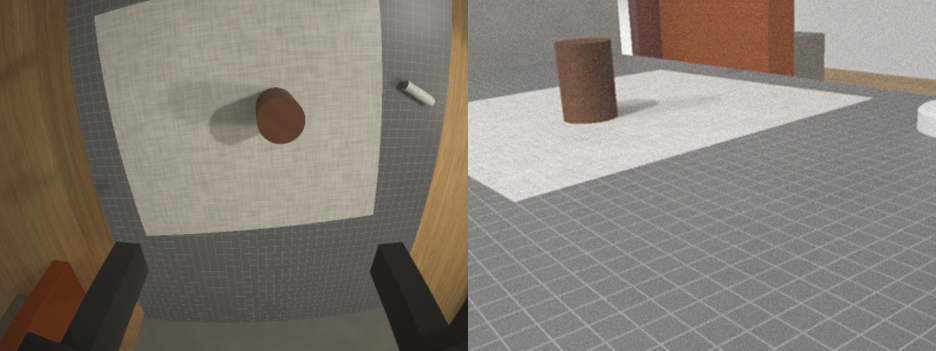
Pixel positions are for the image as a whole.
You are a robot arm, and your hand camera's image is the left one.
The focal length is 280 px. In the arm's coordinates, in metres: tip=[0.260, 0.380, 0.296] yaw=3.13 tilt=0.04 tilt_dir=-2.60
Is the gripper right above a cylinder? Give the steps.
Cylinder: at (279, 116)
Where the gripper would land: (252, 104)
Offset right in the image ~ 0.033 m
Offset up in the image ~ 0.001 m
Image right, in the arm's axes = (cos(yaw), sin(yaw)) = (cos(3.13), sin(3.13)) = (-1.000, 0.012)
Image up, in the arm's axes = (-sin(yaw), cos(yaw)) = (-0.012, -1.000)
Move = offset right * image right + offset up * image up = 0.033 * (-1.000, 0.012) + 0.001 * (-0.012, -1.000) = (-0.033, -0.001) m
Goal = tip + move = (0.260, 0.380) + (-0.033, -0.001) = (0.227, 0.379) m
Length of the move = sqrt((-0.033)**2 + (-0.001)**2) = 0.033 m
Lined up (within 0.02 m)? 0.033 >= 0.02, so no
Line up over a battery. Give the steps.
Battery: at (418, 92)
Where the gripper would land: (252, 104)
Offset right in the image ~ 0.272 m
Offset up in the image ~ 0.032 m
Image right, in the arm's axes = (cos(yaw), sin(yaw)) = (cos(3.13), sin(3.13)) = (-1.000, 0.012)
Image up, in the arm's axes = (-sin(yaw), cos(yaw)) = (-0.012, -1.000)
Move = offset right * image right + offset up * image up = 0.272 * (-1.000, 0.012) + 0.032 * (-0.012, -1.000) = (-0.272, -0.029) m
Goal = tip + move = (0.260, 0.380) + (-0.272, -0.029) = (-0.012, 0.351) m
Length of the move = sqrt((-0.272)**2 + (-0.029)**2) = 0.274 m
Lined up already (within 0.02 m)? 0.274 >= 0.02, so no
